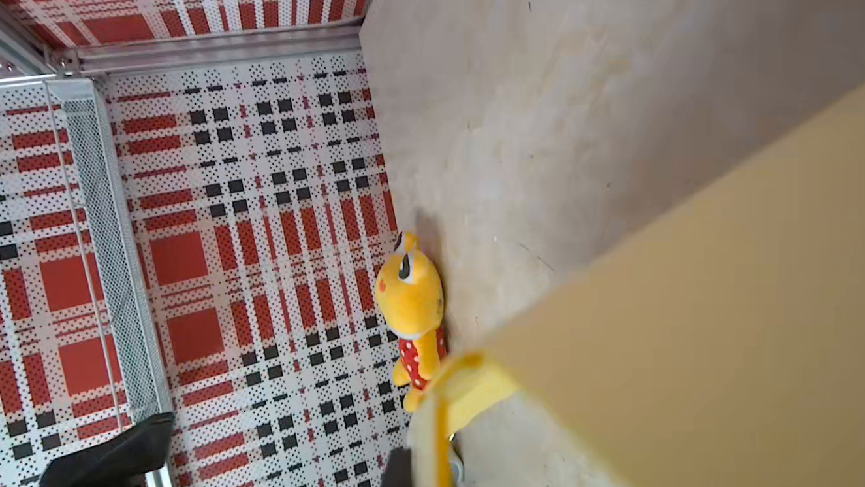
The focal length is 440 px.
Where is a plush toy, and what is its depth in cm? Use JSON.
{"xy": [407, 289], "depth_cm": 51.7}
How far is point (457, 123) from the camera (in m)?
0.435
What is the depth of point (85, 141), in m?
0.609
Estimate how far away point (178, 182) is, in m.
0.683
